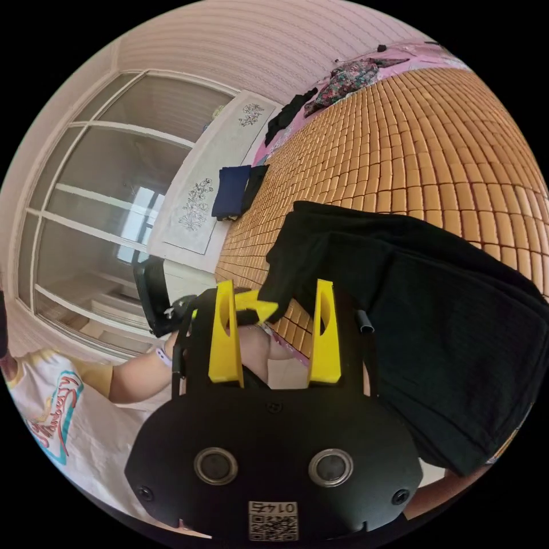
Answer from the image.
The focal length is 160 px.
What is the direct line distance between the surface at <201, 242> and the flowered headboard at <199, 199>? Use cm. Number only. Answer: 31.7
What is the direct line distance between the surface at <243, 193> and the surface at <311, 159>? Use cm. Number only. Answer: 50.7
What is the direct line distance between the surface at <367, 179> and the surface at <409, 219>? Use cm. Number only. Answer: 13.3
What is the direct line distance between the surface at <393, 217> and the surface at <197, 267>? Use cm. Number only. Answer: 114.6
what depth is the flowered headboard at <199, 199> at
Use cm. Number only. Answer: 99.9
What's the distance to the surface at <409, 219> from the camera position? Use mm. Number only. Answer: 143
